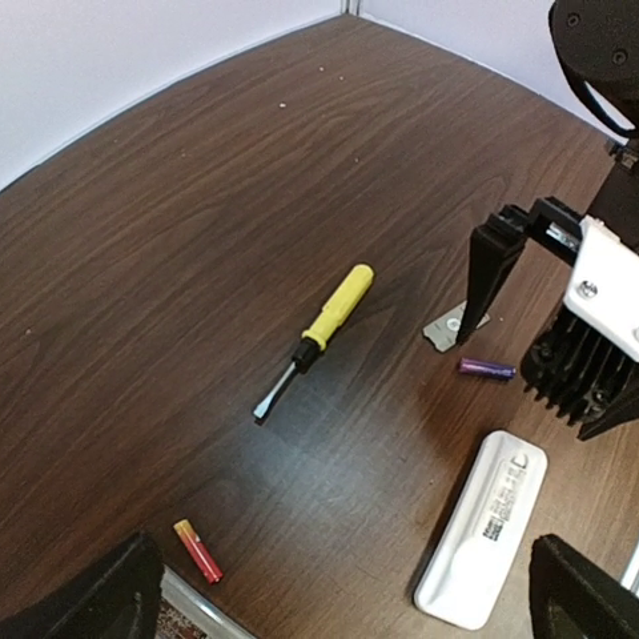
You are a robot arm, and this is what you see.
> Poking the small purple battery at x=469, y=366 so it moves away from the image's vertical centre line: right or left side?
left
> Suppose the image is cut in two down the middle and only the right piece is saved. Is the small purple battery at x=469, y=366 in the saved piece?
yes
